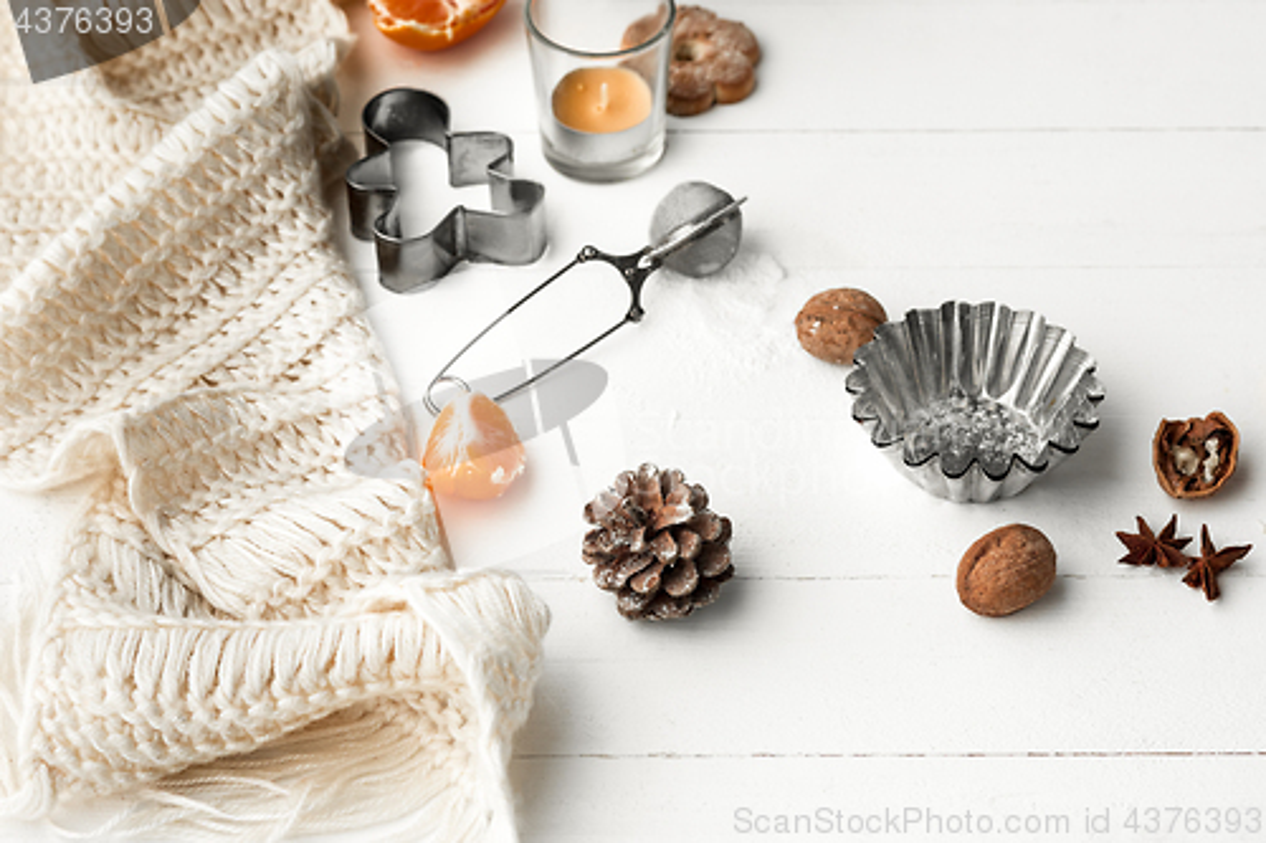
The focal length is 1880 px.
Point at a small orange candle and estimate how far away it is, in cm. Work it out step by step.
Position in the image: (601, 99)
Edges: (555, 102), (651, 99)
Apparent span = √((651 - 555)² + (102 - 99)²) = 96 px
True span ≈ 3.6 cm
Depth = focal length × true span / apparent span = 1880 × 3.6 / 96 = 70.5 cm
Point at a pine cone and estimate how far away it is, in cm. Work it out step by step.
Position in the image: (657, 545)
Edges: (616, 479), (697, 606)
Apparent span = √((697 - 616)² + (606 - 479)²) = 151 px
True span ≈ 4.7 cm
Depth = focal length × true span / apparent span = 1880 × 4.7 / 151 = 58.5 cm
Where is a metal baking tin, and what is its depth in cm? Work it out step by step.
Position in the image: (976, 398)
Edges: (846, 386), (1097, 406)
Apparent span = √((1097 - 846)² + (406 - 386)²) = 252 px
True span ≈ 8.5 cm
Depth = focal length × true span / apparent span = 1880 × 8.5 / 252 = 63.4 cm
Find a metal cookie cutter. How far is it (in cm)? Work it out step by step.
Position in the image: (462, 221)
Edges: (363, 122), (530, 262)
Apparent span = √((530 - 363)² + (262 - 122)²) = 218 px
True span ≈ 7.8 cm
Depth = focal length × true span / apparent span = 1880 × 7.8 / 218 = 67.3 cm
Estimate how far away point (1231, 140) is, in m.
0.727
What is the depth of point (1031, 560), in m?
0.586
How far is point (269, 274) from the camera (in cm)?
66.0
